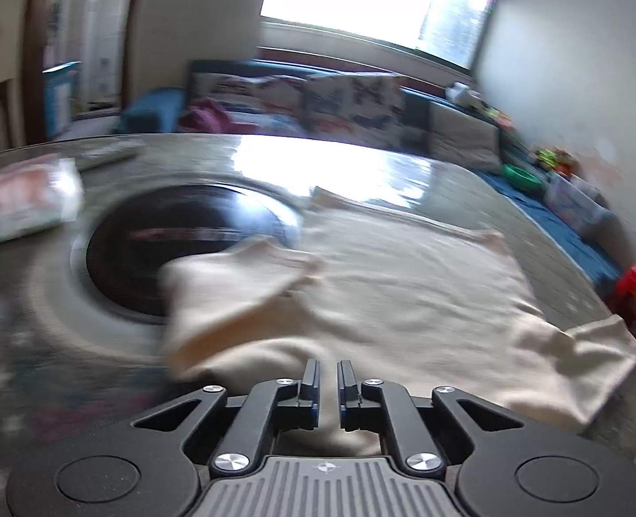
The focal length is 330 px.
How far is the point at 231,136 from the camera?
22.32 inches

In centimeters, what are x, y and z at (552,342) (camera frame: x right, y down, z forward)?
(24.6, 8.4, 27.2)

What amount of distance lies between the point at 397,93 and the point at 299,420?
208.5 cm

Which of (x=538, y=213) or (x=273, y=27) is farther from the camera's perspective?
(x=273, y=27)

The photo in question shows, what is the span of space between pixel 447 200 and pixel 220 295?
16.72 inches

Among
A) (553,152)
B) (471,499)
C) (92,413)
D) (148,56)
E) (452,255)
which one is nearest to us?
(471,499)

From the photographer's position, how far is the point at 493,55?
229.3 cm

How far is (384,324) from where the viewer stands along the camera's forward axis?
26.4 cm

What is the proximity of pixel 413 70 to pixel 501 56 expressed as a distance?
873 millimetres

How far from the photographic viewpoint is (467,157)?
197.9 centimetres

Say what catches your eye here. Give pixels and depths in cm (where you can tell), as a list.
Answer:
- glass table [437,170]
- cream garment [415,277]: 32.6 cm

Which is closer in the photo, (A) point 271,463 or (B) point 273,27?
(A) point 271,463

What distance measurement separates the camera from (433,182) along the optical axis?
1.882ft

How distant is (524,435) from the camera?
0.056 m

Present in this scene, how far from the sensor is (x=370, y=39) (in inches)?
89.78

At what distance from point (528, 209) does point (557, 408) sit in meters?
1.758

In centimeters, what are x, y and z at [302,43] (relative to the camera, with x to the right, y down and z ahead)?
(-13.1, -166.1, 213.7)

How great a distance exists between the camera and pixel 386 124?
6.133ft
